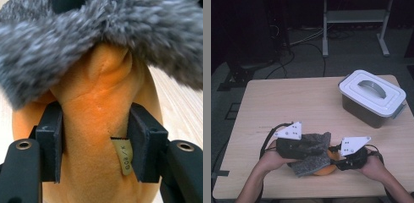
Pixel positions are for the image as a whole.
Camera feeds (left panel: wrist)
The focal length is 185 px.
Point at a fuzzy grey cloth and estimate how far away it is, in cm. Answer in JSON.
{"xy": [99, 38], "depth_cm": 7.3}
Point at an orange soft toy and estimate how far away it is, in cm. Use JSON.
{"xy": [99, 127], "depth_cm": 8.2}
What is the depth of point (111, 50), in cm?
7.4
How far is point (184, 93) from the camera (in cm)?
27.9
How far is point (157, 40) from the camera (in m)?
0.068
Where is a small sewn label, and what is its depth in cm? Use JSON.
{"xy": [123, 156], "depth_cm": 8.4}
